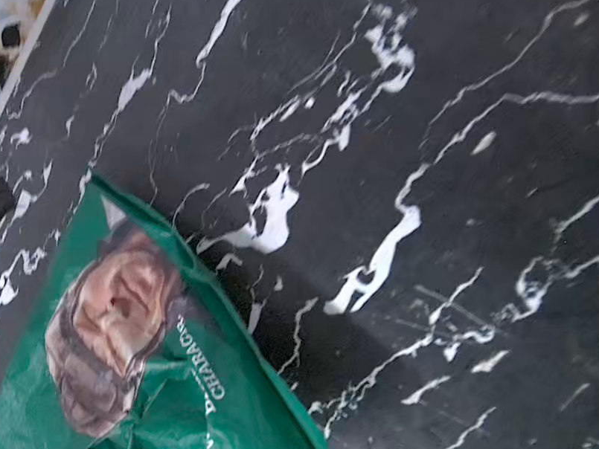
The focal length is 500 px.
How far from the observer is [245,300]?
252 mm

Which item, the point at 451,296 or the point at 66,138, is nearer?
the point at 451,296

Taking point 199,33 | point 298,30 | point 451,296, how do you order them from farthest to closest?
1. point 199,33
2. point 298,30
3. point 451,296

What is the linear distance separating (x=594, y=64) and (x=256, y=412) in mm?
166

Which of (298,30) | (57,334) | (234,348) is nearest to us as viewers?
(234,348)

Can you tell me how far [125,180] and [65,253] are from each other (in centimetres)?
5.7

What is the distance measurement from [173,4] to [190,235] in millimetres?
133

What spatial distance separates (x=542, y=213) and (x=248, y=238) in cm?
11.3

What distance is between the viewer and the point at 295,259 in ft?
0.817

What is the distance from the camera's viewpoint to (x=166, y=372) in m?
0.208

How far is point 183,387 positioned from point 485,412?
4.43 inches

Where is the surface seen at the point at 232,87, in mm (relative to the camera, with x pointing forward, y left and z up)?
(283, 38, 67)

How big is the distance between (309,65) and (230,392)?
15.4cm

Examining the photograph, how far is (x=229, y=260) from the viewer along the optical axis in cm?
26.1

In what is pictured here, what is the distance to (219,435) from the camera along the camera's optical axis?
0.186m

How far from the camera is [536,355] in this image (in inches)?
8.36

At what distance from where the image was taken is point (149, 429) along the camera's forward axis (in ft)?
0.674

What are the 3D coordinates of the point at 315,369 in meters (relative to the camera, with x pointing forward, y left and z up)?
(0.234, -0.006, -0.061)

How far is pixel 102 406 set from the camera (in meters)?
0.227

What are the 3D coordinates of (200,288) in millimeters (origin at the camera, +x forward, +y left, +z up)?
(221, 43, -26)

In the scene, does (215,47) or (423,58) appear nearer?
(423,58)

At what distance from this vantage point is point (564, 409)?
0.675 ft

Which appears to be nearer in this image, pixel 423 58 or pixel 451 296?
pixel 451 296
